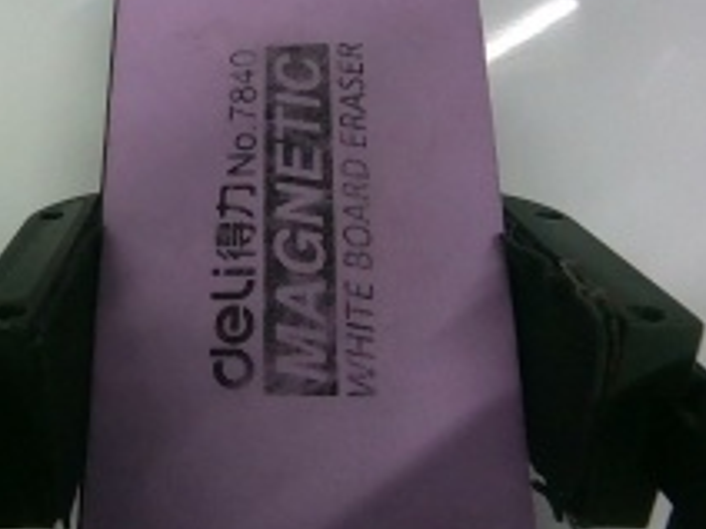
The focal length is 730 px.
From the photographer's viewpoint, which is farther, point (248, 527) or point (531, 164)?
point (531, 164)

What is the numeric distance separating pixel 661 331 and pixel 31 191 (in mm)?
102

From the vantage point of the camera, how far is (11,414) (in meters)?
0.065

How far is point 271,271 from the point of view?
0.082 metres

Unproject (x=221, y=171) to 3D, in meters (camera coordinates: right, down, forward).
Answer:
(-0.016, -0.011, 0.085)

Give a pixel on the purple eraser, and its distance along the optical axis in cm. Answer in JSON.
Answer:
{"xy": [301, 277], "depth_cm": 8.2}

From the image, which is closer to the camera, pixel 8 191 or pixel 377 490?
pixel 377 490

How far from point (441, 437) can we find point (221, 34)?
55 mm

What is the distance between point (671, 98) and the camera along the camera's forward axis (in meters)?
0.128

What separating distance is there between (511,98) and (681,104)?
1.04 inches

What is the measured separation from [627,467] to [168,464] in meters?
0.045

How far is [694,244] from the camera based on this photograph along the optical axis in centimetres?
12.1

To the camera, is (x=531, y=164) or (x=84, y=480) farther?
(x=531, y=164)

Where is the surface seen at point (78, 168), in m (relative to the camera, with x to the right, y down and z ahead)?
(-0.050, -0.017, 0.124)

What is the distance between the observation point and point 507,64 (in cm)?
12.9

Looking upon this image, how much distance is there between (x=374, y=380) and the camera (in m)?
0.079

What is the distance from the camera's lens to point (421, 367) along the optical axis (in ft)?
0.263

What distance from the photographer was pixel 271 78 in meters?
0.088
